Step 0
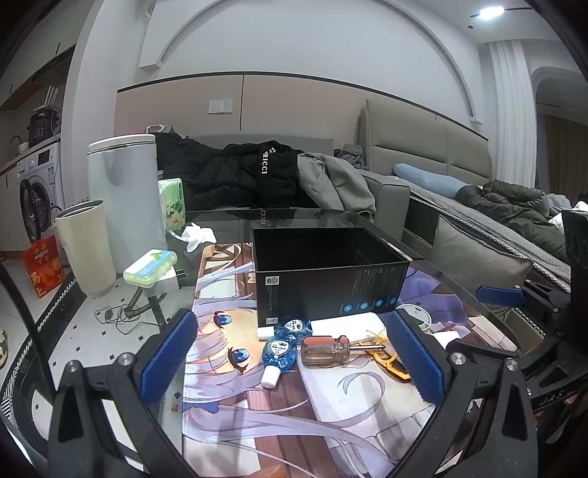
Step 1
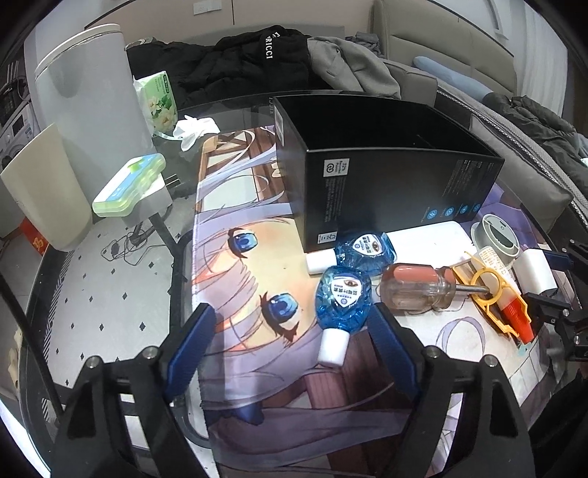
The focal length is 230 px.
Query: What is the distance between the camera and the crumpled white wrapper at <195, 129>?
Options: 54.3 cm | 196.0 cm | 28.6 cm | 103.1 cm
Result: 28.6 cm
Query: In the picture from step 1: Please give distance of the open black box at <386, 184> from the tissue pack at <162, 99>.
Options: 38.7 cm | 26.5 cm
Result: 38.7 cm
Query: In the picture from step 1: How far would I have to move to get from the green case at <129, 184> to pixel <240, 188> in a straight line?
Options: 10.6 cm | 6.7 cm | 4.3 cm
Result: 10.6 cm
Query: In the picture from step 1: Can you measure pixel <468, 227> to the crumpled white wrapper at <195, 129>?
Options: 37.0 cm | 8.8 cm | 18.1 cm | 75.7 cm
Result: 37.0 cm
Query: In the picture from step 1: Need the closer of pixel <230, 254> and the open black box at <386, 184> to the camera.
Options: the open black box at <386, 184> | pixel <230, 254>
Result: the open black box at <386, 184>
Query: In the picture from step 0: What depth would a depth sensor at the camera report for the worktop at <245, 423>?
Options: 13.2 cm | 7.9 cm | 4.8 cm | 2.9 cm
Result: 13.2 cm
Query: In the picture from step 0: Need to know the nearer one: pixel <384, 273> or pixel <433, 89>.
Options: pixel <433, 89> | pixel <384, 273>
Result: pixel <384, 273>
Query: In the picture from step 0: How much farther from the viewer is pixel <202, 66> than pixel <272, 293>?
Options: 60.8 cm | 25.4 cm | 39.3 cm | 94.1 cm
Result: 94.1 cm
